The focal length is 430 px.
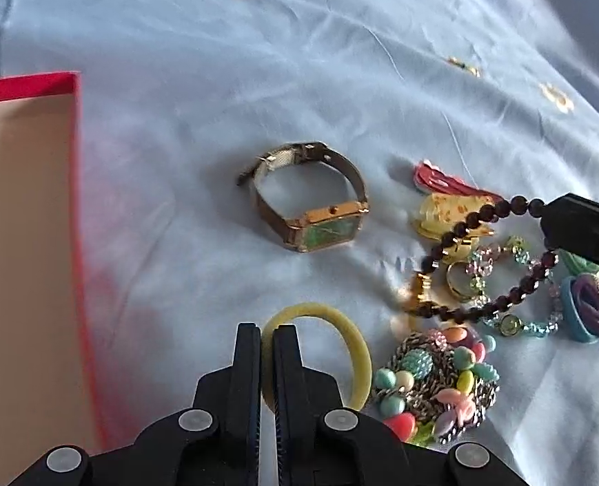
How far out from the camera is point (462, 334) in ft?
0.605

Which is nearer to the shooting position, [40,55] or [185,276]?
[185,276]

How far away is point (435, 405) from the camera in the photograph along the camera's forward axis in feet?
0.529

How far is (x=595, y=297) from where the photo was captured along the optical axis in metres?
0.204

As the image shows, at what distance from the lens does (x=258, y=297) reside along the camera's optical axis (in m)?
0.180

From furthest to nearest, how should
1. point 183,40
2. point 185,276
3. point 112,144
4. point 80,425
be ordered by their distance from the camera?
point 183,40 > point 112,144 > point 185,276 > point 80,425

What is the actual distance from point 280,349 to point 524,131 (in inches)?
11.15

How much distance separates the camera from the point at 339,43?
0.968 feet

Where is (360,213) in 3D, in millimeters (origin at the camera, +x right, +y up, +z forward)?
(29, 13, 196)

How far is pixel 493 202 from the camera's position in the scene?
0.224 meters

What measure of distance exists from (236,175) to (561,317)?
19.7cm

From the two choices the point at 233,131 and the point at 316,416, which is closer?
the point at 316,416

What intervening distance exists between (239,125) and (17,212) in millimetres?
130

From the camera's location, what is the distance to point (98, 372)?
0.145 meters

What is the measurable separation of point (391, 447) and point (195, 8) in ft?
1.048

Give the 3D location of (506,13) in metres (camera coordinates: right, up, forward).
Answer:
(0.280, 0.296, 0.451)

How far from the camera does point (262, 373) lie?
109mm

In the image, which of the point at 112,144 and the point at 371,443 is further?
the point at 112,144

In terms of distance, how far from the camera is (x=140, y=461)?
65mm

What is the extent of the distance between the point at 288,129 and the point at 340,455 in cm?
19.5

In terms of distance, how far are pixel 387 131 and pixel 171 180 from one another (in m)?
0.133

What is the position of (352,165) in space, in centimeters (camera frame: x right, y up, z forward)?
(2.8, 4.1, 22.2)

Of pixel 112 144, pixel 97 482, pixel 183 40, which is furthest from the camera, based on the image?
pixel 183 40
